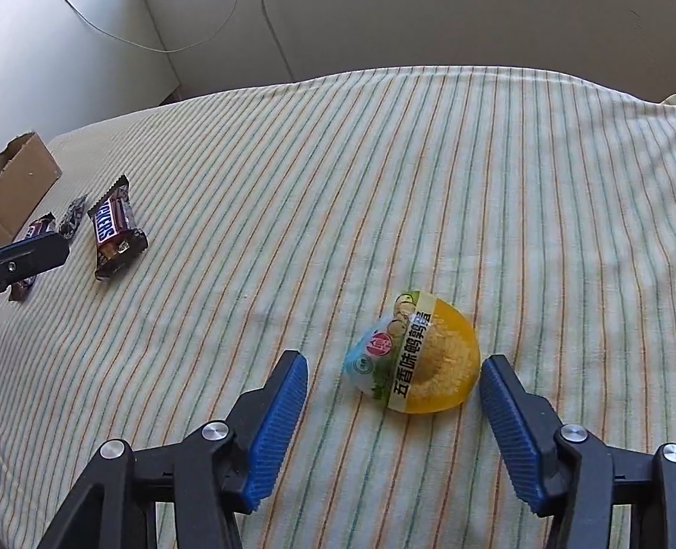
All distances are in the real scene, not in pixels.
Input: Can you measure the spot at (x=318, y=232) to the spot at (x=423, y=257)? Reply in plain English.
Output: They're about 5.2 centimeters apart.
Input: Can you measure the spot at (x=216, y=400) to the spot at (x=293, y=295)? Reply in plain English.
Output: They're about 5.5 centimeters apart.
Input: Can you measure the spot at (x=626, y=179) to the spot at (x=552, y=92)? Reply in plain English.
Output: They're about 8.9 centimeters apart.
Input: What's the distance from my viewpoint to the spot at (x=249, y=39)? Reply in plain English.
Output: 57.3 centimeters.
